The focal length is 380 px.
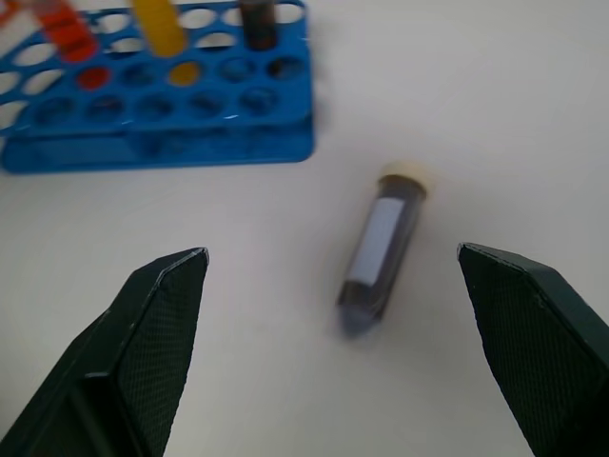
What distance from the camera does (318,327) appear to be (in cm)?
21.6

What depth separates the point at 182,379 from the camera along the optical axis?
0.263ft

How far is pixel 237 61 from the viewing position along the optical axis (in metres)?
0.27

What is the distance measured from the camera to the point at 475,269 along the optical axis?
0.304ft

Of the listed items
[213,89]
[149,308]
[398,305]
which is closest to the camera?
[149,308]

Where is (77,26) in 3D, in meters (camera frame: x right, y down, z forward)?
(-0.156, -0.142, 0.261)

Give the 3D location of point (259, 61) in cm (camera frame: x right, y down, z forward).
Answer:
(-2.8, -12.0, 26.8)

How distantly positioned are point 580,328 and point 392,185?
173 mm

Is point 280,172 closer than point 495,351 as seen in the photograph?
No

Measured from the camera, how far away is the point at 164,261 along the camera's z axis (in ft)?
0.26

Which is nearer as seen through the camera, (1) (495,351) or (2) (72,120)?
(1) (495,351)

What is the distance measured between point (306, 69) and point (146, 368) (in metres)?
0.24

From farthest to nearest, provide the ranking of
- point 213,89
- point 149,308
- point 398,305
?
point 213,89 → point 398,305 → point 149,308

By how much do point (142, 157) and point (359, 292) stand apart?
0.598ft

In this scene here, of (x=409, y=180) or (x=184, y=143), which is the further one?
(x=184, y=143)

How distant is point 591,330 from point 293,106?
0.21 meters

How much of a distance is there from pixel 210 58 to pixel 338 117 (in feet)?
0.34

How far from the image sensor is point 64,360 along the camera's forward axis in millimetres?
59

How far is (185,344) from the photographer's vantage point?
3.27 inches

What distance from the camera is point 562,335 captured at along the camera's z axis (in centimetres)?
6.3

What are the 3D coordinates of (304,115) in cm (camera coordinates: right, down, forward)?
(0.4, -7.3, 24.3)

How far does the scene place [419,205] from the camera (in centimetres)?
23.0
